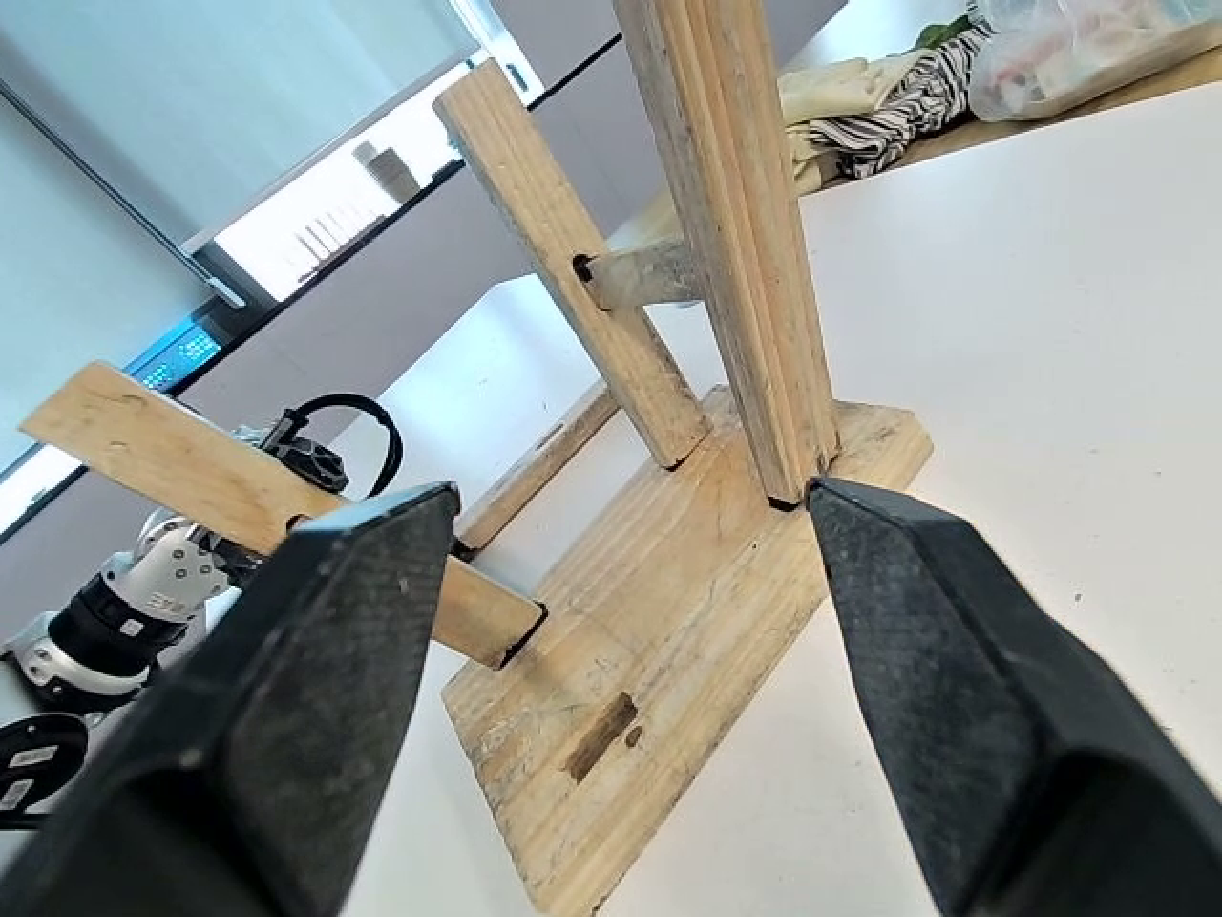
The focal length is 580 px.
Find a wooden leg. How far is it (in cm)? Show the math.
Location: (489, 125)
Endpoints: (462, 80), (689, 449)
Apparent size = sqrt((689 - 462)**2 + (449 - 80)**2) = 433 px
Real size ~ 18.9 cm
Distance from the camera = focal length * real size / apparent size = 580 * 18.9 / 433 = 25.3 cm
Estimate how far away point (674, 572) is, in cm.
25.0
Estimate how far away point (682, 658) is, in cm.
21.5
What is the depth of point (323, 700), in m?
0.064
